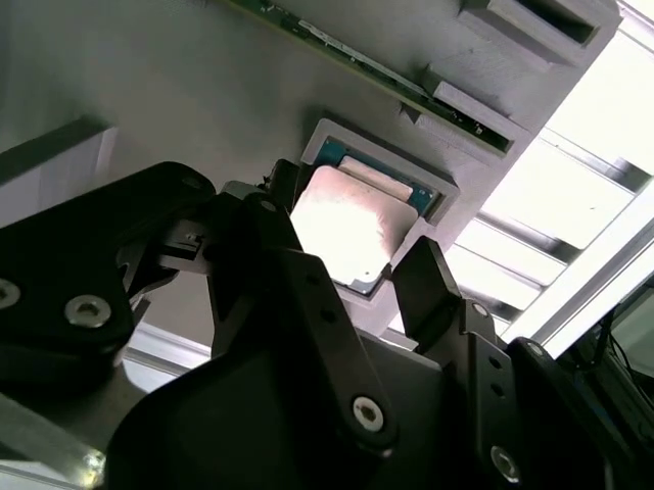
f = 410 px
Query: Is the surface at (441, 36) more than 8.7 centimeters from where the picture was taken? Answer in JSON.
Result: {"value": true}
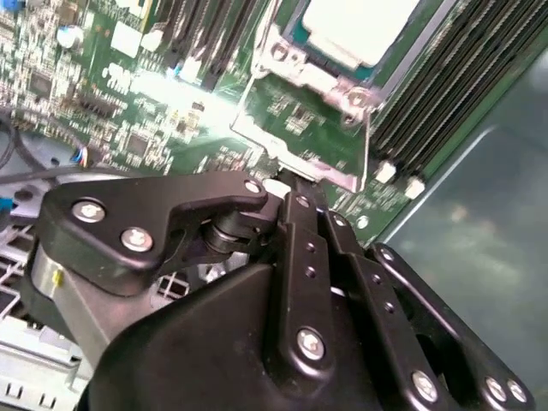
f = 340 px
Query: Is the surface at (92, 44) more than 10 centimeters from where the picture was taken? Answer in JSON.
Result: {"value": true}
